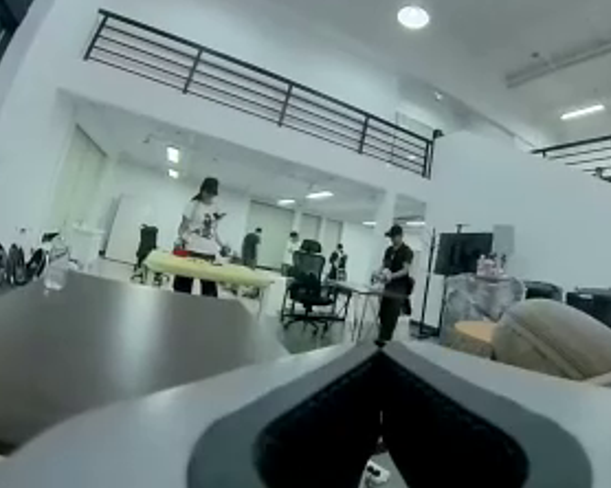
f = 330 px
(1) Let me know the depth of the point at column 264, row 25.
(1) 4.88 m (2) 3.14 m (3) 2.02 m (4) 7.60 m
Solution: (1)
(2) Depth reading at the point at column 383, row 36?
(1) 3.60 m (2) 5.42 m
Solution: (2)
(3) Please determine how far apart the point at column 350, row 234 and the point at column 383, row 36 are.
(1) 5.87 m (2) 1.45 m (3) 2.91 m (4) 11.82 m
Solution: (1)
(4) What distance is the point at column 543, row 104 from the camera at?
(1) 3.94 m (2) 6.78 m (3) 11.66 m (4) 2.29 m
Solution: (2)
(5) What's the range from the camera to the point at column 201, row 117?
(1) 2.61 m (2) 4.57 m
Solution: (2)
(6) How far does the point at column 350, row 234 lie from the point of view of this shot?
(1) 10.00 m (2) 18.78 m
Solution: (1)
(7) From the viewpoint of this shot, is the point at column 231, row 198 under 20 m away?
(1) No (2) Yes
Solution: (2)
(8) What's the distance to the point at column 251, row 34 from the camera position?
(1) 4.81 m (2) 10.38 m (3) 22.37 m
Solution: (1)
